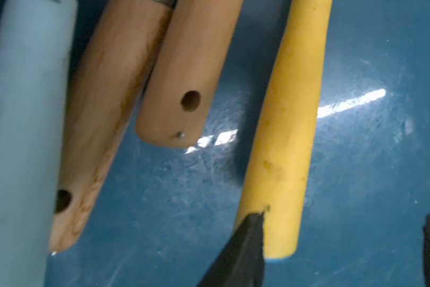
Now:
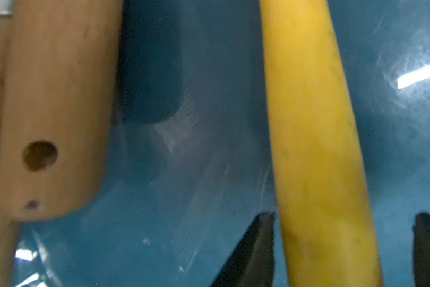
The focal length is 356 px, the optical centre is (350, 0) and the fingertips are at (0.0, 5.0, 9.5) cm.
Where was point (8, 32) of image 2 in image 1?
[167, 13]
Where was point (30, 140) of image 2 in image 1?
[189, 89]
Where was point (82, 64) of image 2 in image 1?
[223, 44]
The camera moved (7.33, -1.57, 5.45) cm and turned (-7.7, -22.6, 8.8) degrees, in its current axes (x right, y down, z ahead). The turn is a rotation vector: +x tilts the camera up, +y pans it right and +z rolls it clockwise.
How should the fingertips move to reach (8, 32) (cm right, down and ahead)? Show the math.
Match in image 1: (167, 13)
Lens distortion: small
With the camera's turn undone = (167, 13) rotated by (7.7, 22.6, -8.8) degrees = (321, -19)
Disparity in x = 321 - 8 = 313 px
Pixels from centre = 321 - 350 = -29 px
Depth = (focal length · move right - pixels from centre · move ahead) / disparity = (356 · 7.33 - (-29) · 5.45) / 313 = (2609.48 - (-158.05)) / 313 = 2767.53 / 313 = 8.8 cm
Right of the camera = (x - centre x) · depth / focal length = (8 - 350) · 8.8 / 356 = -8.5 cm
Down from the camera = (y - centre y) · depth / focal length = (32 - 0) · 8.8 / 356 = 0.8 cm
From the fingertips = (right, down, depth) - fingertips = (-8.5, 0.8, 8.8) - (0.0, 5.0, 9.5) = (-8.5, -4.2, -0.7) cm
Between the fingers? no
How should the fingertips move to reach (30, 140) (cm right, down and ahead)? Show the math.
Match in image 1: (189, 89)
Lens distortion: small
With the camera's turn undone = (189, 89) rotated by (7.7, 22.6, -8.8) degrees = (351, 45)
Disparity in x = 351 - 30 = 321 px
Pixels from centre = 351 - 350 = 1 px
Depth = (focal length · move right - pixels from centre · move ahead) / disparity = (356 · 7.33 - 1 · 5.45) / 321 = (2609.48 - 5.45) / 321 = 2604.03 / 321 = 8.1 cm
Right of the camera ≈ -7.3 cm
Down from the camera ≈ 3.0 cm
From the fingertips = (right, down, depth) - fingertips = (-7.3, 3.0, 8.1) - (0.0, 5.0, 9.5) = (-7.3, -2.0, -1.4) cm
Between the fingers? no
